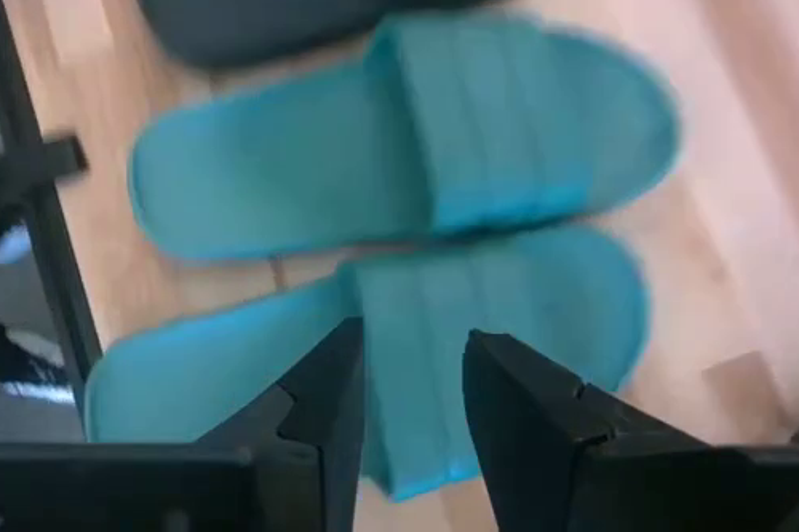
> If you crop this photo a little at a time from the bottom edge, which of the teal slide located at (496, 125) or the black slide located at (240, 11) gets cut off first?
(A) the black slide
(B) the teal slide
(B)
> If the gripper visits the black slide located at (240, 11) and then comes home, is the homeward part of the trip rightward as seen from the wrist camera?
(A) yes
(B) no
(A)
> If someone pokes the left side of the black slide located at (240, 11) from the camera's perspective, does it slide closer or farther with respect to the teal slide located at (496, 125)?
(A) farther
(B) closer
(B)
> A stop to keep the teal slide located at (496, 125) from being shoved away by the gripper should go on which side of the teal slide located at (496, 125), left or right, in the camera's view?
(A) left
(B) right
(B)
